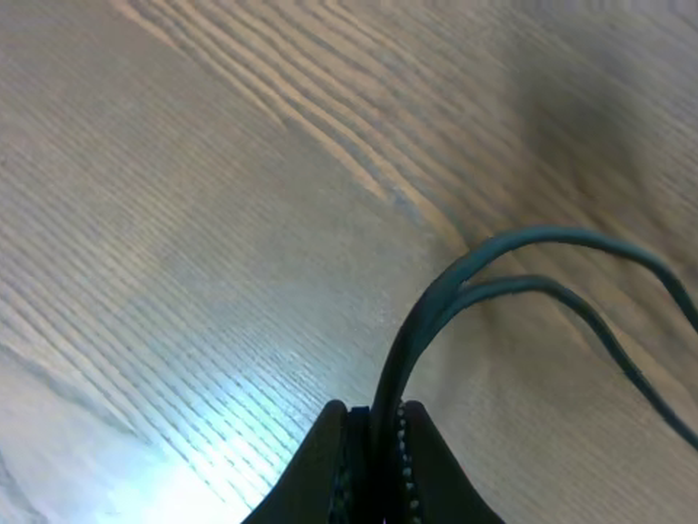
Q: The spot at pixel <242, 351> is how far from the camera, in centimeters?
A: Roughly 25.9 cm.
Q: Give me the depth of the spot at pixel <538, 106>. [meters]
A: Around 0.266 m.
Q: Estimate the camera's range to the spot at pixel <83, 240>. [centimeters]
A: That's 27.3 cm.
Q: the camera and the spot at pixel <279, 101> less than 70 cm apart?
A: yes
